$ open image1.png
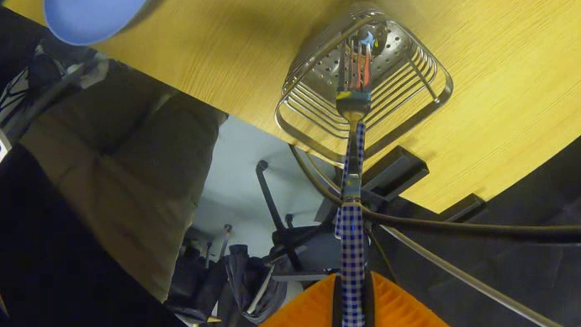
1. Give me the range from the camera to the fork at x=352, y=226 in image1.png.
12.5 cm or so.
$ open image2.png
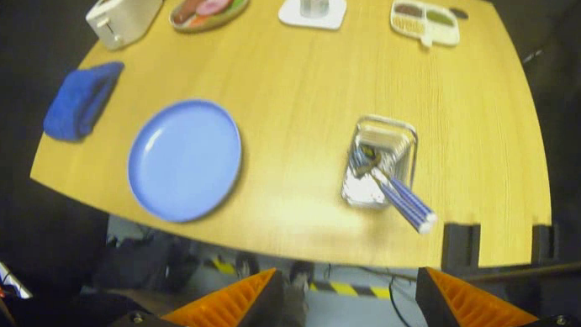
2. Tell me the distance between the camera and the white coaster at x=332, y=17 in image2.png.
Roughly 48.8 cm.
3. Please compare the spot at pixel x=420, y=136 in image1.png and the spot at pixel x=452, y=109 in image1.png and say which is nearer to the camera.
The spot at pixel x=452, y=109 in image1.png is in front.
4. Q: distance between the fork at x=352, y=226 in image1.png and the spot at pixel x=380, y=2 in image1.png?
Straight line: 19.2 cm.
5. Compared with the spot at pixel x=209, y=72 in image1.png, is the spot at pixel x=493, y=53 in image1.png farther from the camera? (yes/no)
no
